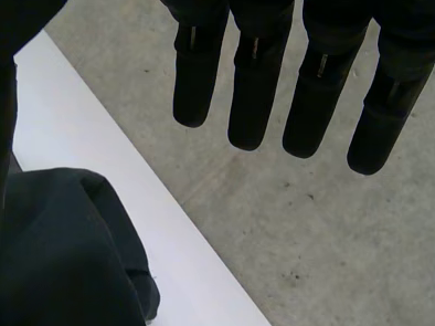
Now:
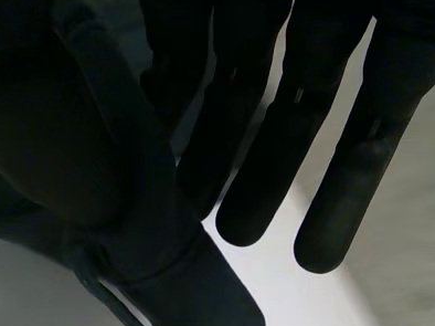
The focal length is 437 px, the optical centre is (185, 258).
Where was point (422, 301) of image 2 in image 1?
[291, 280]
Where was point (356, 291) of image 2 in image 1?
[240, 281]
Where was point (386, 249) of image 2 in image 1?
[258, 242]
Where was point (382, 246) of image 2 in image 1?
[254, 241]
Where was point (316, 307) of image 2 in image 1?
[198, 304]
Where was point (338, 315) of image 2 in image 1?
[221, 306]
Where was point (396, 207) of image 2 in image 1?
[259, 207]
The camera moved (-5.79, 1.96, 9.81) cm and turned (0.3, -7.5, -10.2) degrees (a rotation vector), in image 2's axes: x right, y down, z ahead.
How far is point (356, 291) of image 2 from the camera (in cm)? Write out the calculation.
Match in image 1: (240, 281)
Lens distortion: small
Without the rotation = (240, 281) rotated by (-0.3, 7.5, 10.2) degrees = (294, 299)
Disparity in x = 294 − 356 = -62 px
Pixels from centre = 294 − 185 = 109 px
Depth = (focal length × move right − pixels from centre × move ahead) ÷ disparity = (437 × (-5.79) − 109 × 9.81) ÷ (-62) = (-2530.23 − 1069.29) ÷ (-62) = -3599.52 ÷ (-62) = 58.1 cm
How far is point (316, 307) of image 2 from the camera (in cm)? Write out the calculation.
Match in image 1: (198, 304)
Lens distortion: small
Without the rotation = (198, 304) rotated by (-0.3, 7.5, 10.2) degrees = (247, 314)
Disparity in x = 247 − 316 = -69 px
Pixels from centre = 247 − 185 = 62 px
Depth = (focal length × move right − pixels from centre × move ahead) ÷ disparity = (437 × (-5.79) − 62 × 9.81) ÷ (-69) = (-2530.23 − 608.22) ÷ (-69) = -3138.45 ÷ (-69) = 45.5 cm
